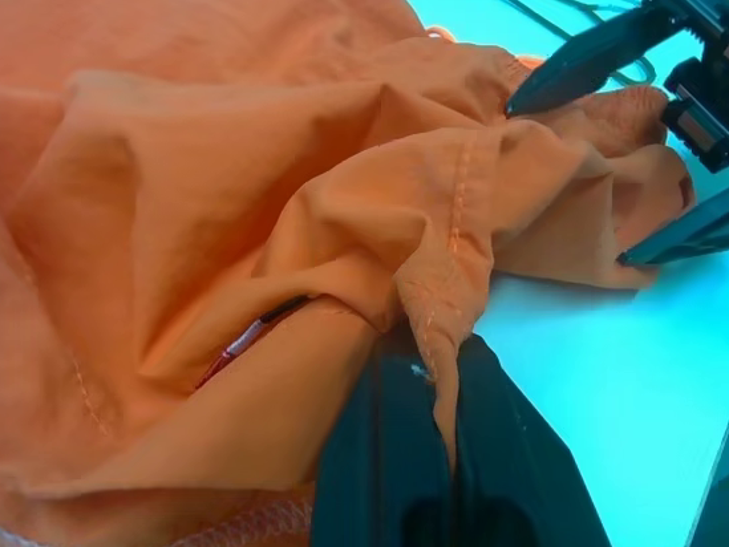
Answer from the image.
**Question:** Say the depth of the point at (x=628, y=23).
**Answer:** 196 mm from the camera.

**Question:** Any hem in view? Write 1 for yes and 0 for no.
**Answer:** 1

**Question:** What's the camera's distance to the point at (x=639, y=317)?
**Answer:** The depth is 176 mm.

